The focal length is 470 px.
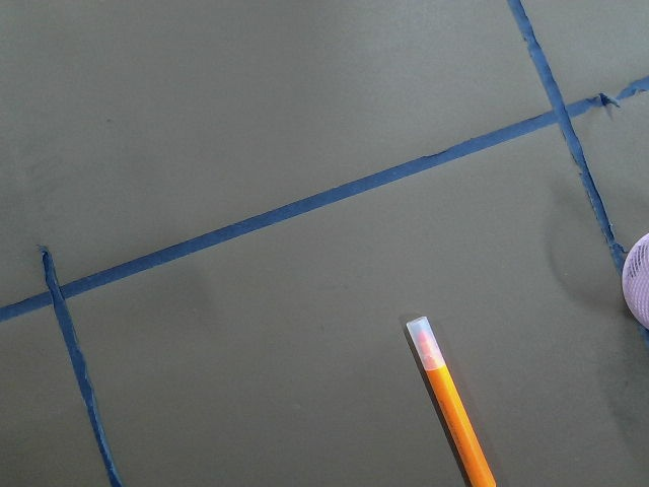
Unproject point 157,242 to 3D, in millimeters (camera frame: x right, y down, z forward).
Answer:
(-124, -2, 351)

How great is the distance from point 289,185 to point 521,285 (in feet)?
0.619

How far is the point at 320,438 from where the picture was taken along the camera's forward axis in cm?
34.2

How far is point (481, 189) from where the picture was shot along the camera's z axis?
355 millimetres

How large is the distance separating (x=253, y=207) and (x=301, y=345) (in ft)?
0.357

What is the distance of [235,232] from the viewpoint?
1.155 feet

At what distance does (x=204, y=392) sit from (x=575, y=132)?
34.0cm

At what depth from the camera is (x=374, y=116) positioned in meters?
0.359

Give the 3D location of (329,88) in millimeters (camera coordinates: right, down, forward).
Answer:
(4, -120, 360)

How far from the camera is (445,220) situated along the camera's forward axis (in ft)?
1.159

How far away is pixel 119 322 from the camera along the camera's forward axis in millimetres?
347

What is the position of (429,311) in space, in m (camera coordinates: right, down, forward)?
(0.078, 0.049, 0.349)

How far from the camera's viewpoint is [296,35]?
362 mm

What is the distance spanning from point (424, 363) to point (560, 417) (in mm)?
107

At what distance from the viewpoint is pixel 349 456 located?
13.43 inches

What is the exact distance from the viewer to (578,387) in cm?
34.5

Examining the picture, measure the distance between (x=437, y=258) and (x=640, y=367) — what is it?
0.557 feet

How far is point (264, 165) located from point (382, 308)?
13.9cm
